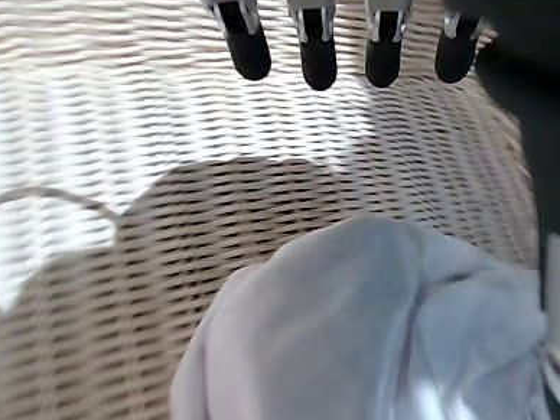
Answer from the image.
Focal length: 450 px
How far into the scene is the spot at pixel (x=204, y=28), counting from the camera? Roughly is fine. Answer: 253 mm
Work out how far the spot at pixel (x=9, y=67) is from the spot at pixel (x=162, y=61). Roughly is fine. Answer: 72 mm
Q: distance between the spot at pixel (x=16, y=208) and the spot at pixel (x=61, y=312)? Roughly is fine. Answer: 53 mm
